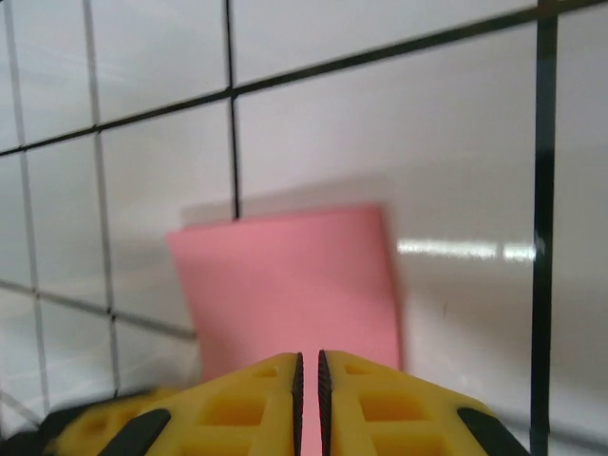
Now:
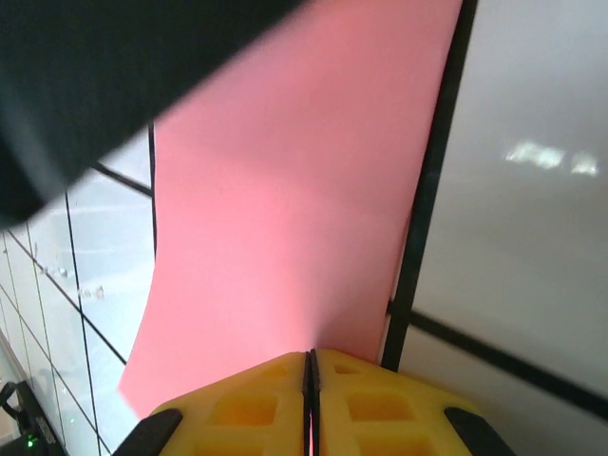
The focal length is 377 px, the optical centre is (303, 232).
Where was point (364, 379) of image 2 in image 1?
on the gripper
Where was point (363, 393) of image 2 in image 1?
on the gripper
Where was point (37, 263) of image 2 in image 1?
out of view
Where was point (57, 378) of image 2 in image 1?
out of view
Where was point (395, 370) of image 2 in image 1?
on the gripper
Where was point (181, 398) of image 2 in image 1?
on the gripper
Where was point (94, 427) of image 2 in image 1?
out of view
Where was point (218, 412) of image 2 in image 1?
on the gripper
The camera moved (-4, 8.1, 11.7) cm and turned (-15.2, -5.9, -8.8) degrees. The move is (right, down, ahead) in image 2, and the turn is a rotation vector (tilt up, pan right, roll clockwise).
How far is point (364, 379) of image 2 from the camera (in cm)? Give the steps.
Same point in image 1: it moves with the camera, so can't triangulate
Estimated depth ~ 7.3 cm
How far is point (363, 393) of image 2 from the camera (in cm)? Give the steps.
Same point in image 1: it moves with the camera, so can't triangulate
Estimated depth ~ 7.0 cm
